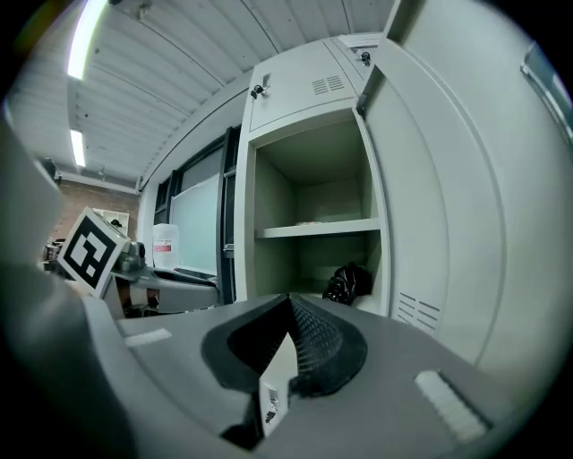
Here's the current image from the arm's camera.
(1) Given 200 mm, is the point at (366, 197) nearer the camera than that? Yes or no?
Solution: No
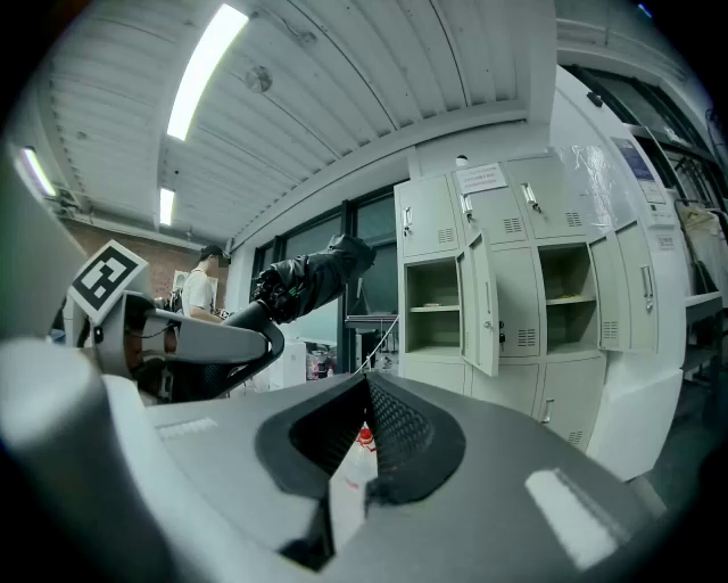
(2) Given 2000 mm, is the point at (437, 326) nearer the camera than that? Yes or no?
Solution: Yes
